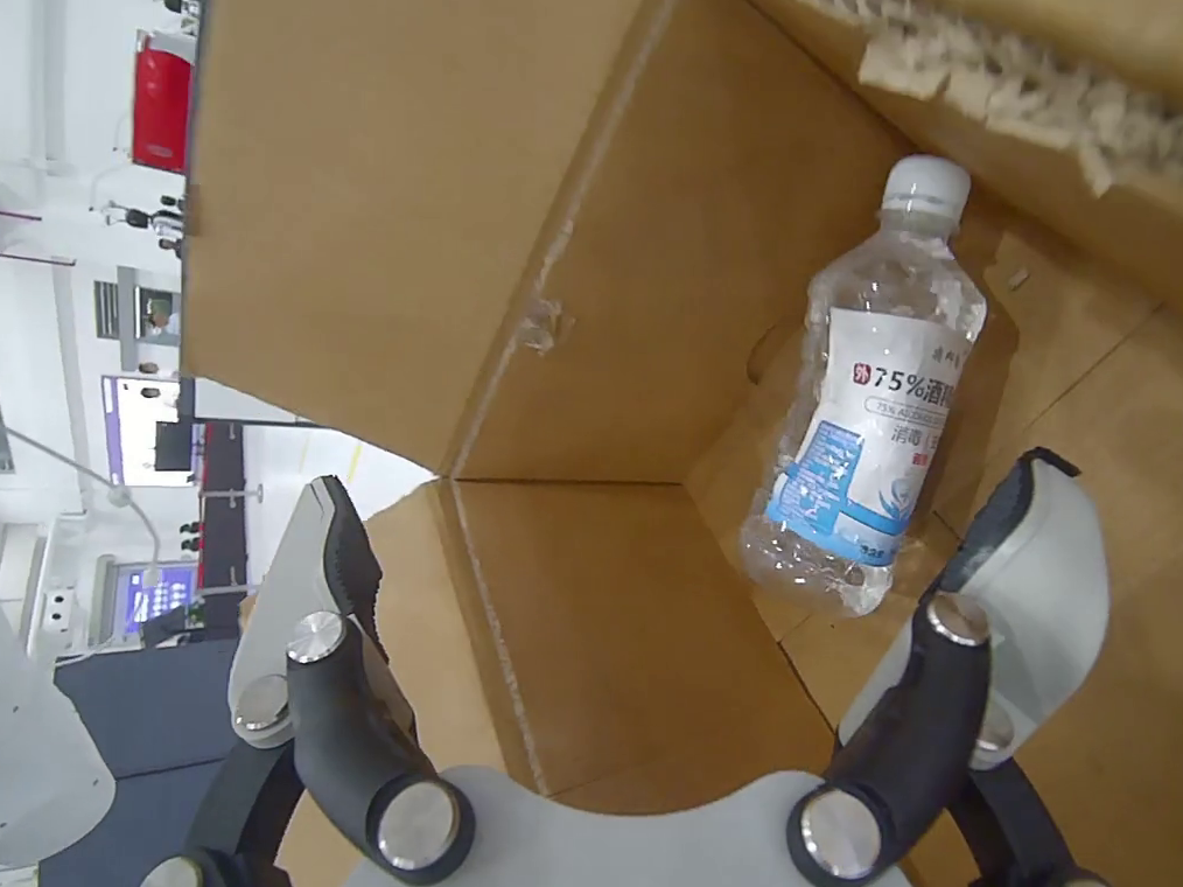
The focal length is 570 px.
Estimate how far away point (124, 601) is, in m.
4.660
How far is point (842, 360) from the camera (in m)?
0.195
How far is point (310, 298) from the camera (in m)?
0.212
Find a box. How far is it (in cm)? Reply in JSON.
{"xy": [515, 217], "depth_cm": 19.7}
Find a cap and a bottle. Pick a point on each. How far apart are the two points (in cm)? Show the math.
Cap: at (924, 183), depth ≈ 18.6 cm
Bottle: at (894, 312), depth ≈ 18.7 cm
Difference across the image ≈ 4.6 cm
Depth difference = 18.7 − 18.6 = 0.1 cm
Total distance = √(difference across the image² + depth difference²) = √(4.6² + 0.1²) = 4.6 cm
